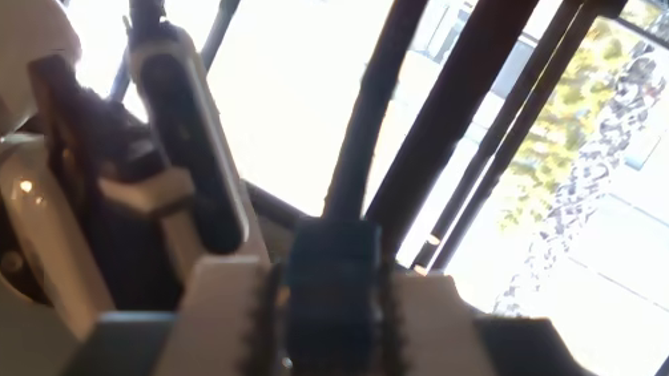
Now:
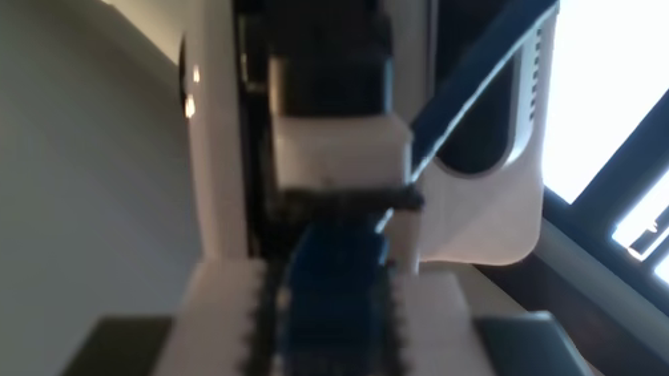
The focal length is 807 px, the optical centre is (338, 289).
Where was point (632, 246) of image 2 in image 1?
[415, 261]
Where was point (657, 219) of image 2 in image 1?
[433, 231]
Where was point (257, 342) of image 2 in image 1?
on the gripper
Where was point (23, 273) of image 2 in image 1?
out of view
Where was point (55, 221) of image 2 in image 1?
out of view
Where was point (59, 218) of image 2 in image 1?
out of view
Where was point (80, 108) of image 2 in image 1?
out of view
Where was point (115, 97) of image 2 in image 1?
out of view
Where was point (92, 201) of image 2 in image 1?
out of view
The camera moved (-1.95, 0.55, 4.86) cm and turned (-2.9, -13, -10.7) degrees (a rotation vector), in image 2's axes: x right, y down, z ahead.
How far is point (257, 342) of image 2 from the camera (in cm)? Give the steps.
Match in image 1: it moves with the camera, so can't triangulate
Estimated depth ~ 9.9 cm
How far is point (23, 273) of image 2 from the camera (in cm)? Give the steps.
Match in image 1: out of view, so can't triangulate
Estimated depth ~ 218.7 cm
